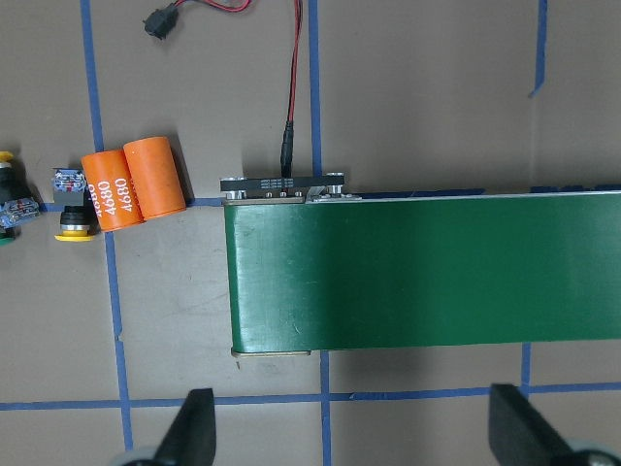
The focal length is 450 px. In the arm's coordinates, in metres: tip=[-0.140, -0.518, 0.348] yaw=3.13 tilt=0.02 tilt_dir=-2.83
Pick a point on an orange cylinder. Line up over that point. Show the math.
Orange cylinder: pixel (149, 155)
Where the gripper would land: (324, 262)
Offset right in the picture ≈ -0.174 m
Offset up in the picture ≈ 0.109 m
Picture right, in the arm's axes = (cos(yaw), sin(yaw)) = (cos(3.13), sin(3.13)) = (-1.000, 0.012)
Picture up, in the arm's axes = (-sin(yaw), cos(yaw)) = (-0.012, -1.000)
Move = offset right × picture right + offset up × picture up = -0.174 × (-1.000, 0.012) + 0.109 × (-0.012, -1.000) = (0.173, -0.111) m
New position = tip + move = (-0.140, -0.518) + (0.173, -0.111) = (0.033, -0.629) m
Length of the move = √(0.173² + (-0.111)²) = 0.206 m
Lined up before moving (within 0.02 m)? 0.206 ≥ 0.02, so no
